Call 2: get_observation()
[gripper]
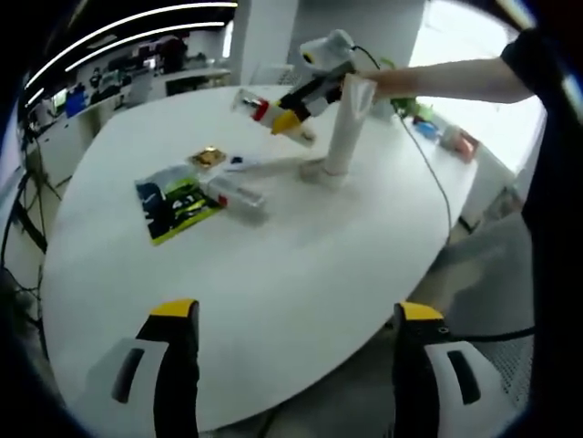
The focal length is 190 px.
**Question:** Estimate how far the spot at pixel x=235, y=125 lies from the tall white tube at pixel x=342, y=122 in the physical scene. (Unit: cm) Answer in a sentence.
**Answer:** The spot at pixel x=235, y=125 lies at a distance from the tall white tube at pixel x=342, y=122 of about 33.9 centimetres.

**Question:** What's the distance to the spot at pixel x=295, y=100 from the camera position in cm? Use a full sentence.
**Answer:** The camera's distance to the spot at pixel x=295, y=100 comes out to 29.9 centimetres.

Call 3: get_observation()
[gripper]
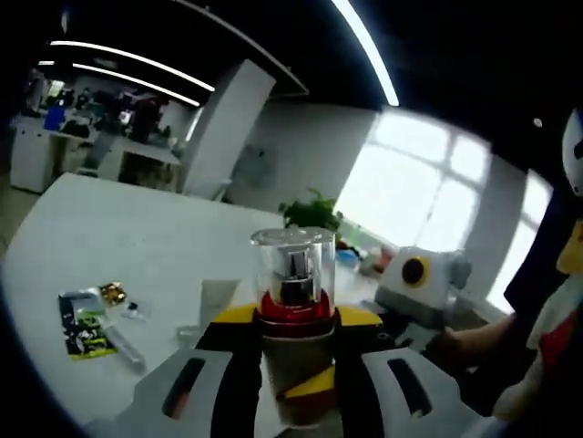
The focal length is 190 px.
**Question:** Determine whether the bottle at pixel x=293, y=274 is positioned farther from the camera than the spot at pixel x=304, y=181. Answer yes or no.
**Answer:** no

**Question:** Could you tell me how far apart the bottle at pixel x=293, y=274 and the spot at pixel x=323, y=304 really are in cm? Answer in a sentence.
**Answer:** The spot at pixel x=323, y=304 lies at a distance from the bottle at pixel x=293, y=274 of about 2.1 centimetres.

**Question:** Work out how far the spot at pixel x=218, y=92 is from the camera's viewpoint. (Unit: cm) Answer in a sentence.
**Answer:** The z-distance from the camera to the spot at pixel x=218, y=92 is 239.6 centimetres.

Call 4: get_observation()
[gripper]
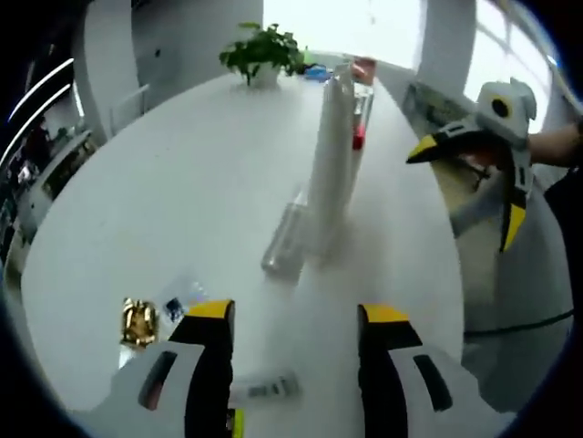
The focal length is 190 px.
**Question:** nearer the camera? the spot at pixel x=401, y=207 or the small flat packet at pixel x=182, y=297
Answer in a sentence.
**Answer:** Of the spot at pixel x=401, y=207 and the small flat packet at pixel x=182, y=297, the one in front from the camera's view is the small flat packet at pixel x=182, y=297.

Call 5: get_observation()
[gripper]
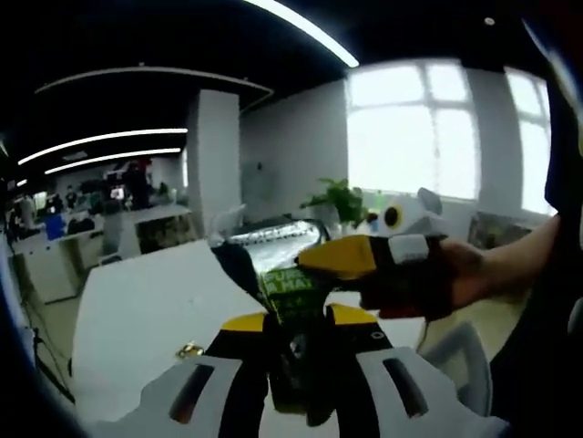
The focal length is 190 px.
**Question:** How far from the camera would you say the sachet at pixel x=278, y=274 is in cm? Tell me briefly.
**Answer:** The depth of the sachet at pixel x=278, y=274 is 11.1 centimetres.

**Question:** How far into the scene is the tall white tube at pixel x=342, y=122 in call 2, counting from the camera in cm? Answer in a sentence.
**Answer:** Seen from the camera, the tall white tube at pixel x=342, y=122 in call 2 lies at a depth of 23.5 centimetres.

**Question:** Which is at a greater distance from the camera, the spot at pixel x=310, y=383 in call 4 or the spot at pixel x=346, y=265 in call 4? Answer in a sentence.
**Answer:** Between the spot at pixel x=310, y=383 in call 4 and the spot at pixel x=346, y=265 in call 4, the more distant from the lens is the spot at pixel x=346, y=265 in call 4.

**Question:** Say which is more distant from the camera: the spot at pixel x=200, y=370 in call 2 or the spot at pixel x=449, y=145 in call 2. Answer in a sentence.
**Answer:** As for the spot at pixel x=200, y=370 in call 2 and the spot at pixel x=449, y=145 in call 2, the farther away is the spot at pixel x=449, y=145 in call 2.

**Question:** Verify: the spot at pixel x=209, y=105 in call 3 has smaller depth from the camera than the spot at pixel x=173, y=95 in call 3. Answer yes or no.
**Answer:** yes

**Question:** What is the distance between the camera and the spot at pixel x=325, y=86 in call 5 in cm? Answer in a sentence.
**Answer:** The camera is separated from the spot at pixel x=325, y=86 in call 5 by 244.8 centimetres.

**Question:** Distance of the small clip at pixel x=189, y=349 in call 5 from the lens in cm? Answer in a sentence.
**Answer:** The photo places the small clip at pixel x=189, y=349 in call 5 at a depth of 33.1 centimetres.

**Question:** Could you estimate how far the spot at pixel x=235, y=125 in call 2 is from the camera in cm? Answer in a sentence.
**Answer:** From the look of it, the spot at pixel x=235, y=125 in call 2 is 45.9 centimetres from the camera.

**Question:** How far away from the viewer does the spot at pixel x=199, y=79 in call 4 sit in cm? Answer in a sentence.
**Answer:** The camera is separated from the spot at pixel x=199, y=79 in call 4 by 193.8 centimetres.

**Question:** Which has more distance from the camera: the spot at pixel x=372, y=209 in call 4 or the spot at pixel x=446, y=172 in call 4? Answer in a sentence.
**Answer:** Of the spot at pixel x=446, y=172 in call 4 and the spot at pixel x=372, y=209 in call 4, the camera is farther from the spot at pixel x=446, y=172 in call 4.

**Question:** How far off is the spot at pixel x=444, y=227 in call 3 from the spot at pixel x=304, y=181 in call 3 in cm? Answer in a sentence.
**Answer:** The spot at pixel x=444, y=227 in call 3 lies at a distance from the spot at pixel x=304, y=181 in call 3 of about 209.5 centimetres.

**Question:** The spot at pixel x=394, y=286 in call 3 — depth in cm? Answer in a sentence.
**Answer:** The camera sees the spot at pixel x=394, y=286 in call 3 at a depth of 15.5 centimetres.

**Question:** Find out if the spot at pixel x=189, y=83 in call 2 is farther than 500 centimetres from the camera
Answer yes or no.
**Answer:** no

